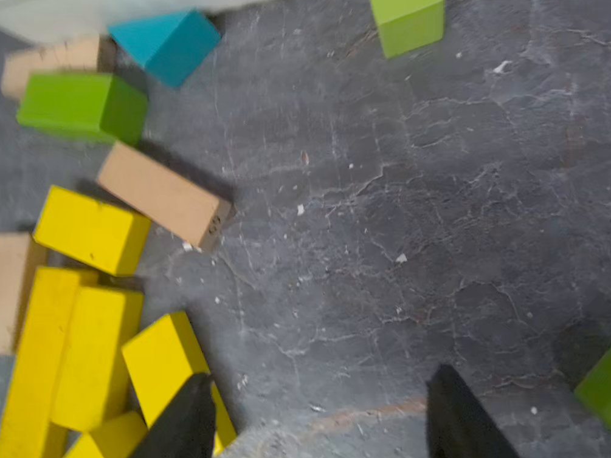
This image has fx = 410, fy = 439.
Considering only the image's vertical axis, the way the green brick at pixel (84,106) lies from the yellow block at pixel (31,440) is up.
In image coordinates, the yellow block at pixel (31,440) lies on the following side of the gripper: left.
From the green brick at pixel (84,106), the jaws are off to the right as seen in the photo.
